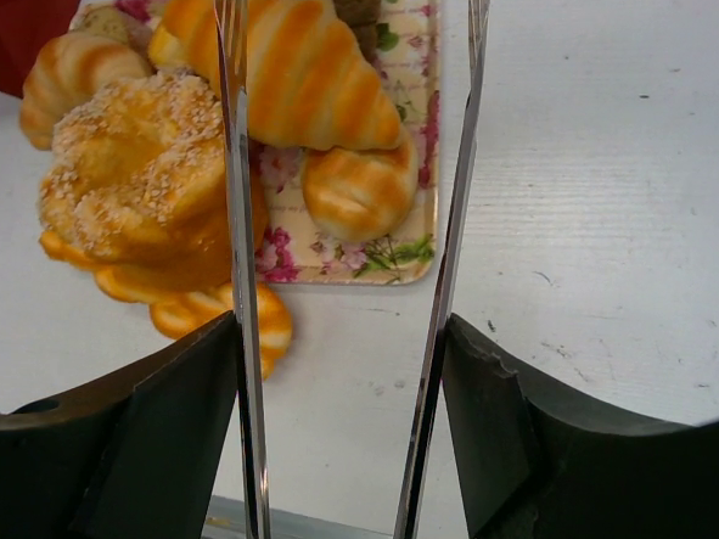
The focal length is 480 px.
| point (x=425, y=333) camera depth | 12.7 in |
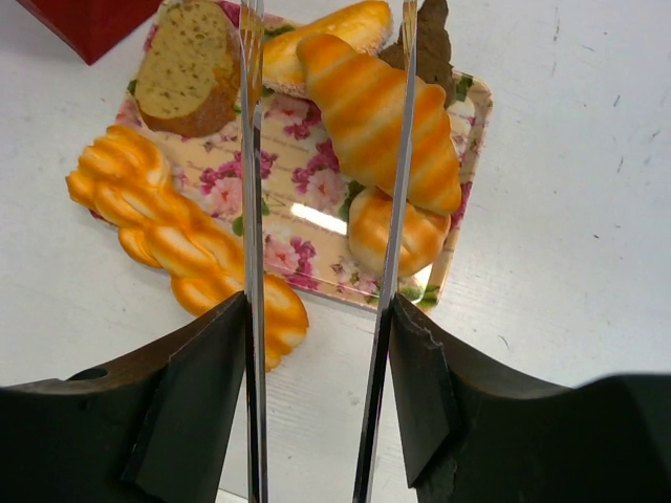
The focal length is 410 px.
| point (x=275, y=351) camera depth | 11.8 in |
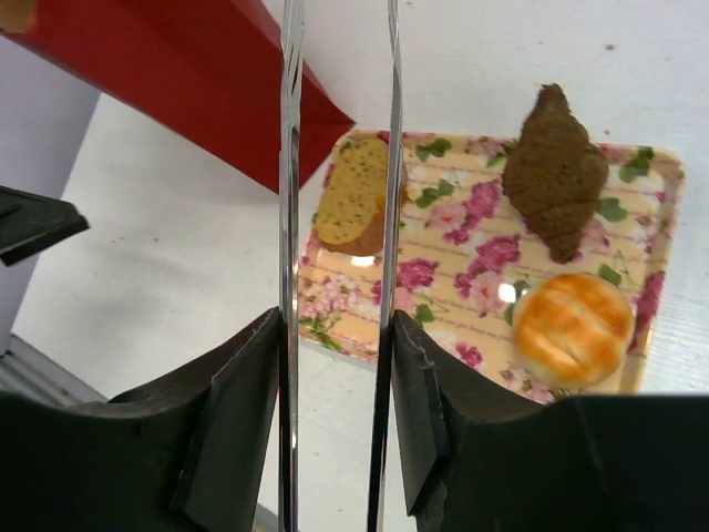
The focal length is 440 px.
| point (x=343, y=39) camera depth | 19.2 in |
